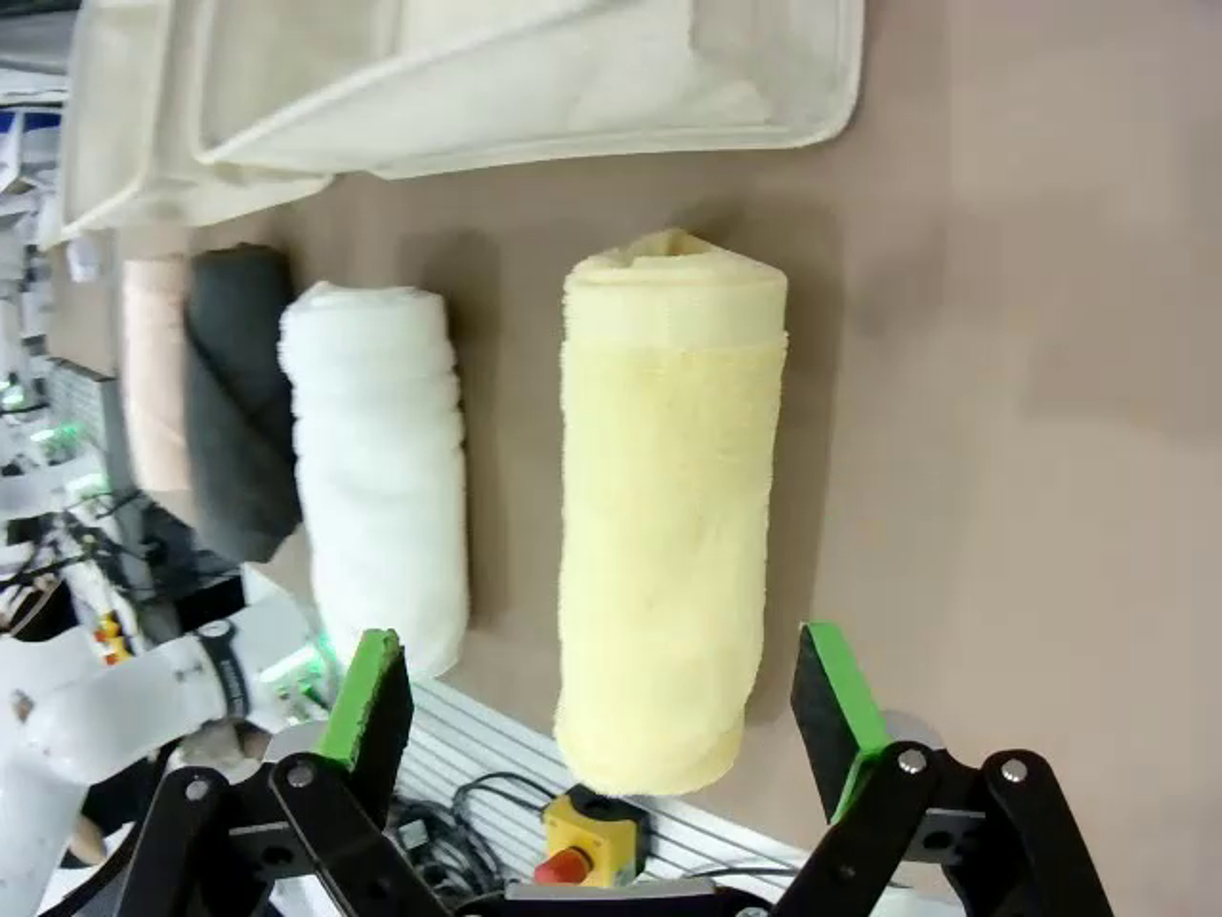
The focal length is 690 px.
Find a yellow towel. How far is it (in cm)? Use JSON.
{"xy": [669, 497], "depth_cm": 22.6}
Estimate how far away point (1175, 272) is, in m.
0.168
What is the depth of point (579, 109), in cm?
20.5
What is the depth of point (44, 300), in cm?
183.0
